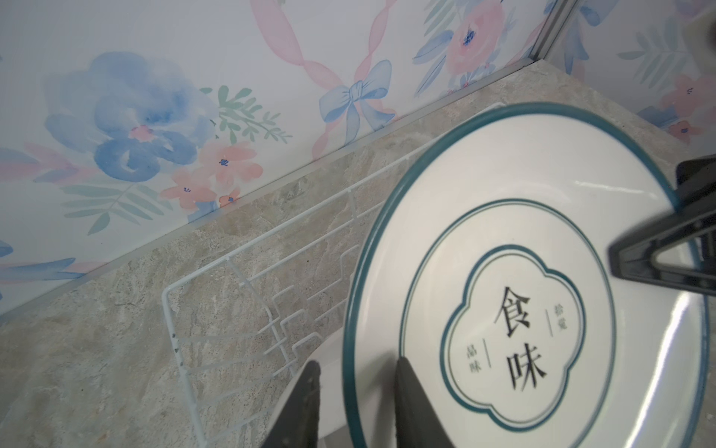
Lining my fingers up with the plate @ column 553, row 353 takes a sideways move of 9.6 cm to the right.
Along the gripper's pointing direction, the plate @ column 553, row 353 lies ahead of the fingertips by 1.9 cm.
